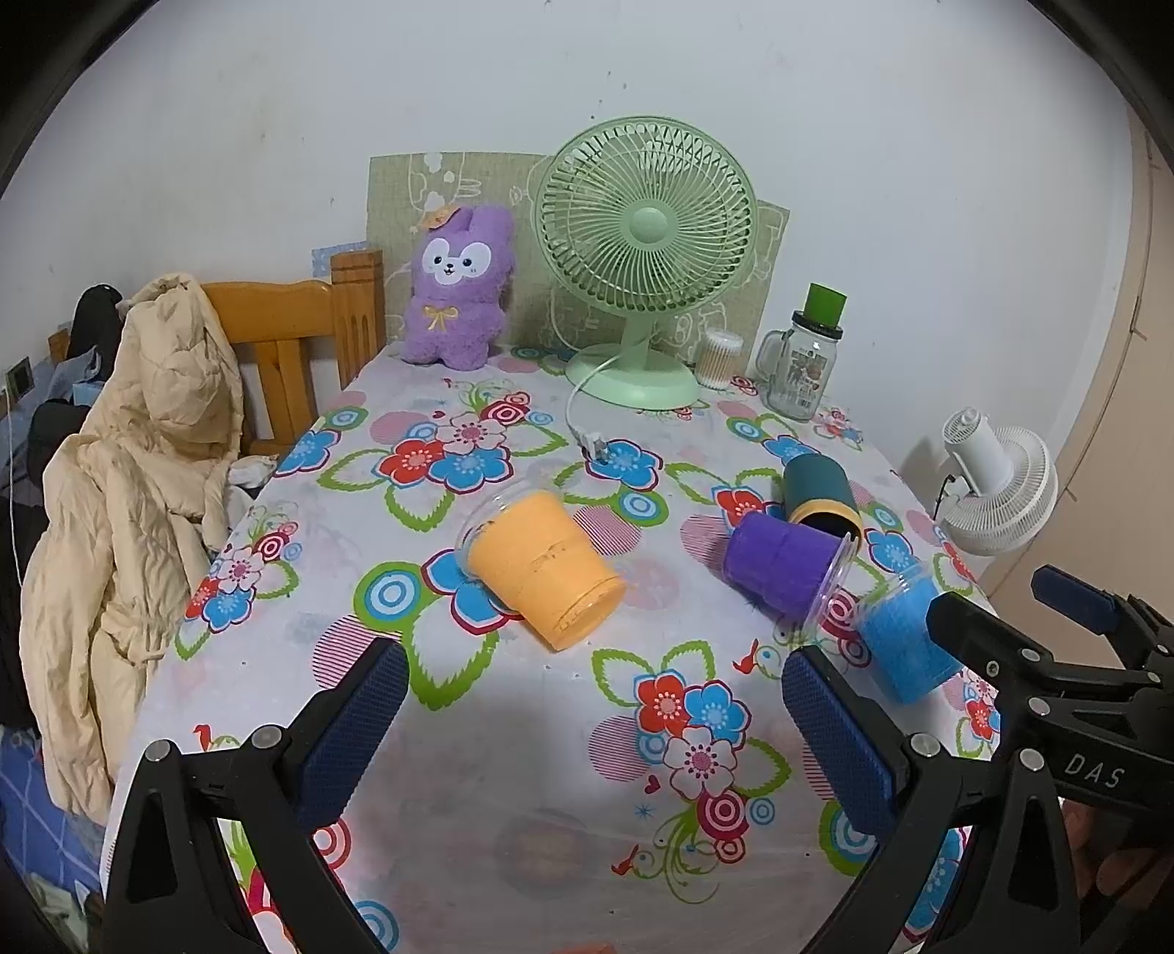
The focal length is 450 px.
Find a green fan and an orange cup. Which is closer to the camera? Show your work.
Green fan: pixel (646, 213), depth: about 34.0 cm
Orange cup: pixel (519, 541), depth: about 23.7 cm
Comparison: 23.7 < 34.0
Answer: orange cup
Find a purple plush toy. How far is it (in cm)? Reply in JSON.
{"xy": [462, 263], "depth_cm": 47.6}
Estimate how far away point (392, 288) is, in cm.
55.4
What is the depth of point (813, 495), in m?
0.332
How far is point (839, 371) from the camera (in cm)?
67.0
